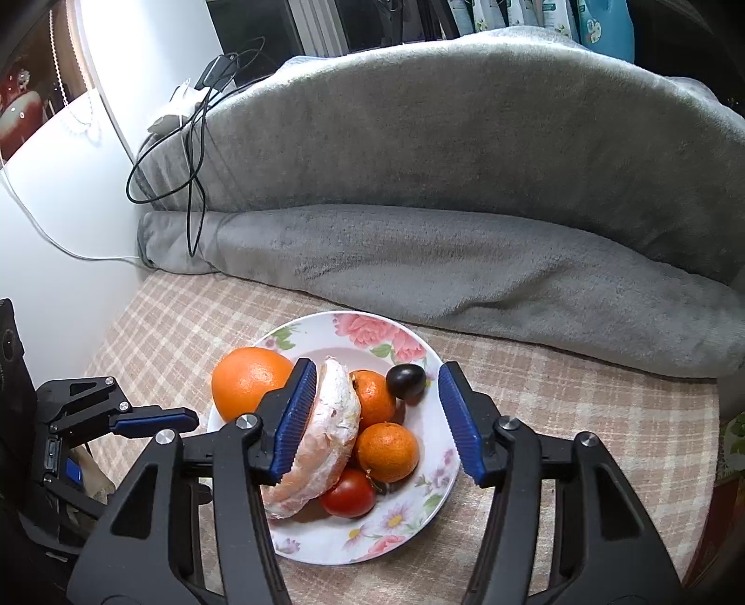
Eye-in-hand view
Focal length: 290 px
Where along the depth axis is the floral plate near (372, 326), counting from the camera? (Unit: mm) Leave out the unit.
207
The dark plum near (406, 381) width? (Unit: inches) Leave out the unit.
0.9
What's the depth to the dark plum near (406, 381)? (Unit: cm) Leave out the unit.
16.3
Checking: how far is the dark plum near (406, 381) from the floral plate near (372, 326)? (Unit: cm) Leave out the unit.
5.6
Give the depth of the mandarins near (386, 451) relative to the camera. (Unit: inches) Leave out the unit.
5.3
